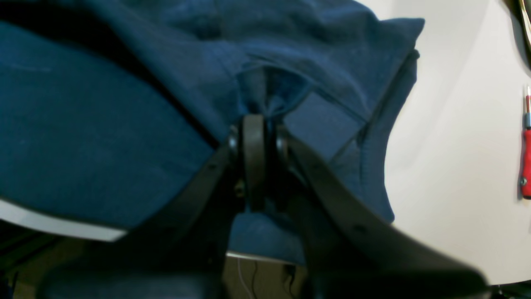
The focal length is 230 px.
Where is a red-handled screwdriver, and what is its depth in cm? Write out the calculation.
Position in the image: (526, 171)
Edge pixels: (525, 96), (525, 197)
Size in pixels = 197 - 96 = 101 px
Real size ≈ 11.9 cm
Depth = focal length * real size / size in pixels = 230 * 11.9 / 101 = 27.1 cm
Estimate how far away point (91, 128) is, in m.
0.14
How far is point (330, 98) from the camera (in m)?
0.18
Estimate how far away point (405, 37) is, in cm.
18.3
